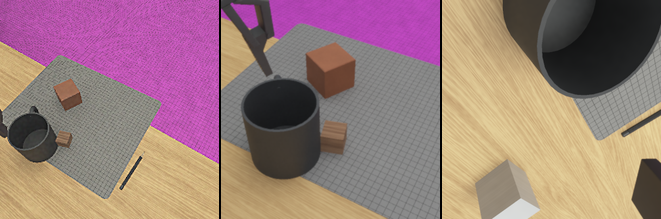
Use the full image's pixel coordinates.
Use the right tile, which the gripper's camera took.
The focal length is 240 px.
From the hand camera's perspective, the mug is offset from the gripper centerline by 45 millimetres up.
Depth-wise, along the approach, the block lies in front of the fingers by 139 millimetres.
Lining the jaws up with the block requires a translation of 14 millimetres left and 130 millimetres down.
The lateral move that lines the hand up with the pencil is 196 millimetres right.
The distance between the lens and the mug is 229 millimetres.
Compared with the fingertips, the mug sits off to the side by 67 millimetres right.
